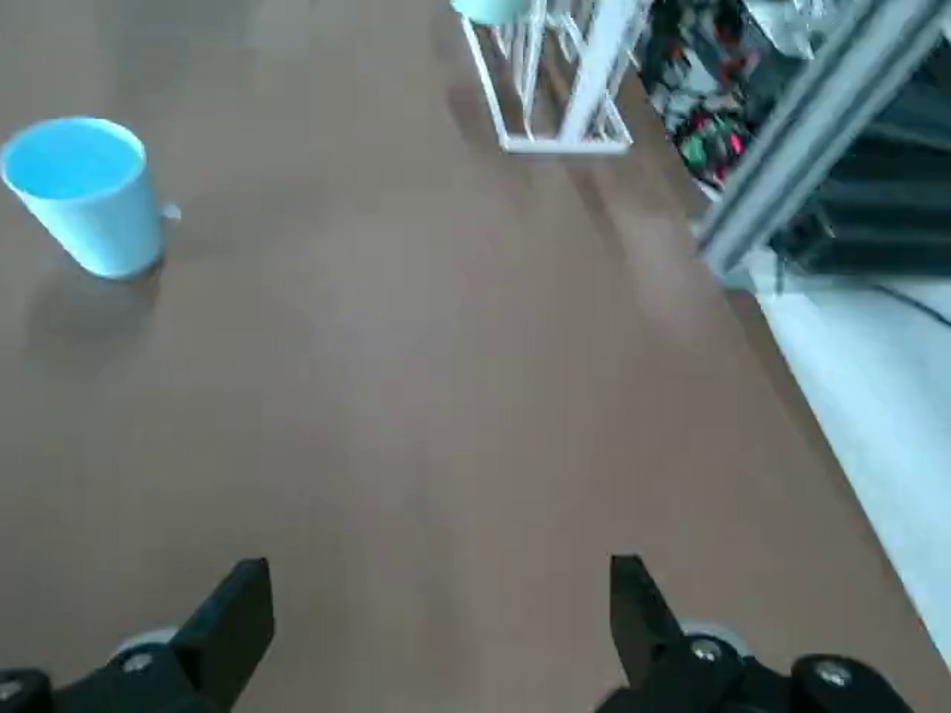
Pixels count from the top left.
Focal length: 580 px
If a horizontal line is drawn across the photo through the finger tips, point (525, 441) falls above it.
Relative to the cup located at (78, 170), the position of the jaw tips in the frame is lower.
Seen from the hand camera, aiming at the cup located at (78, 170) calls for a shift up.
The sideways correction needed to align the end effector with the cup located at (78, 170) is 26.0 cm left.
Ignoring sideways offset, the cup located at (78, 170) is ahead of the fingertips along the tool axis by 24.4 cm.
